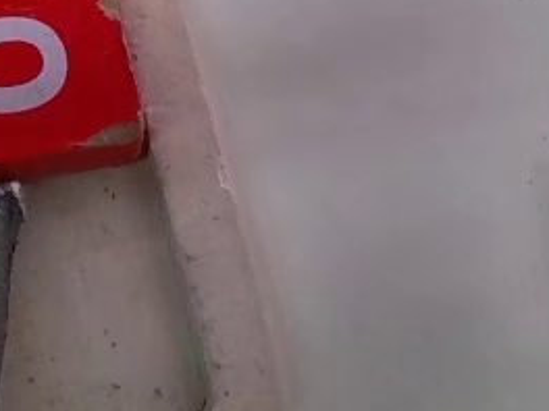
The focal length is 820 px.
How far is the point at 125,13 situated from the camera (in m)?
0.11

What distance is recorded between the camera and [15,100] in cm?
9.8

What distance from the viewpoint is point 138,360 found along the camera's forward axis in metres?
0.10

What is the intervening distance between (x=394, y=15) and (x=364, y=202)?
3.0 cm

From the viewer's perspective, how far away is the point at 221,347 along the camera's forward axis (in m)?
0.10

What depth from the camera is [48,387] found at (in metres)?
0.09

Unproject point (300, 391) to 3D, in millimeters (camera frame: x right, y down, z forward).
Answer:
(3, 22, 100)

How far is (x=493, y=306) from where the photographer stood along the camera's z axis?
0.11 m

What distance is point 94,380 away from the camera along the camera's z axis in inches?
3.74

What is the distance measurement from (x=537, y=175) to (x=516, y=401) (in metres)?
0.03

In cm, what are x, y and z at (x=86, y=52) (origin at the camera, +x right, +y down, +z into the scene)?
(-2.4, -1.9, 10.2)

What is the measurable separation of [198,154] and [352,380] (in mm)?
33

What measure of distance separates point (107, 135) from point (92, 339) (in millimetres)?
24

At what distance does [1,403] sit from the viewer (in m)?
0.09

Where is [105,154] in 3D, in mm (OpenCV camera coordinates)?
(-21, -6, 101)

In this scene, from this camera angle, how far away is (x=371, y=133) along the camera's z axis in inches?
4.51
